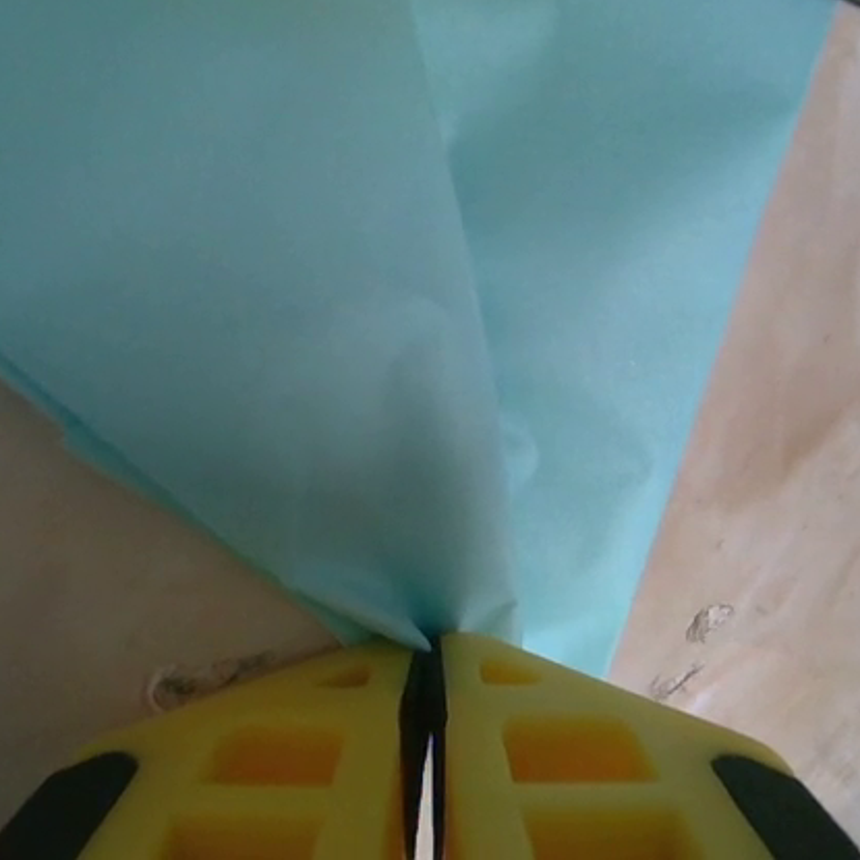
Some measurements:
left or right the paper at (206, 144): left
